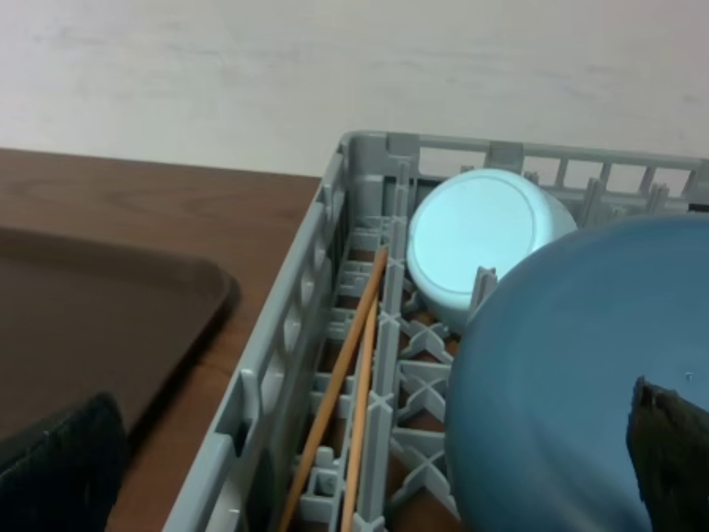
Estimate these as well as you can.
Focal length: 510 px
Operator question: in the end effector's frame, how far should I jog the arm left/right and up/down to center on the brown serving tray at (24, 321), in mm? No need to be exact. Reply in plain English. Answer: You'd move 248 mm left and 132 mm down.
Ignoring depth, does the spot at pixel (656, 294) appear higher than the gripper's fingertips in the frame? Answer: Yes.
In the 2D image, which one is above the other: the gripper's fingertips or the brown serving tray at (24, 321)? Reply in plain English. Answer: In the 2D image, the brown serving tray at (24, 321) is above the gripper's fingertips.
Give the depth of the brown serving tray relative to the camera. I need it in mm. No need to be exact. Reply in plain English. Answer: Close to 368 mm.
